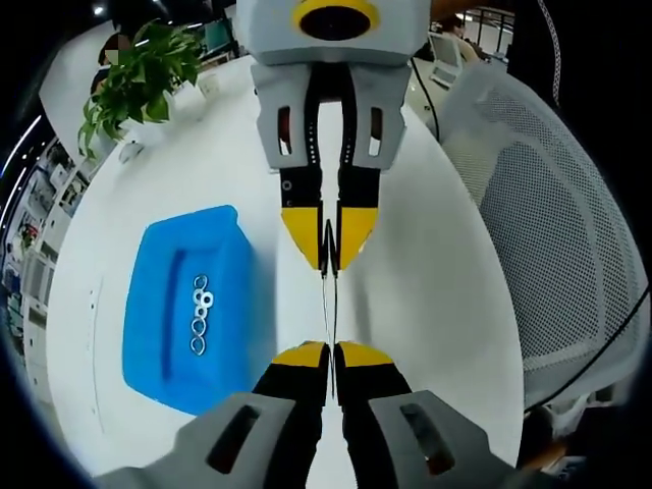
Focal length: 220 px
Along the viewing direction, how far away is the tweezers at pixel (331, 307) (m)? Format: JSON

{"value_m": 0.173}

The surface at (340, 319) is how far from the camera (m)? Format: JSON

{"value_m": 0.168}

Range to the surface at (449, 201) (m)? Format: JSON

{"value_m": 0.217}

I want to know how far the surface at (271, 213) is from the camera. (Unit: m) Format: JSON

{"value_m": 0.227}

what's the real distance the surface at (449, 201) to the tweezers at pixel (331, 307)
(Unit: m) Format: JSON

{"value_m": 0.176}

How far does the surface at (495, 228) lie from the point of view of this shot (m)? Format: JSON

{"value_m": 0.224}

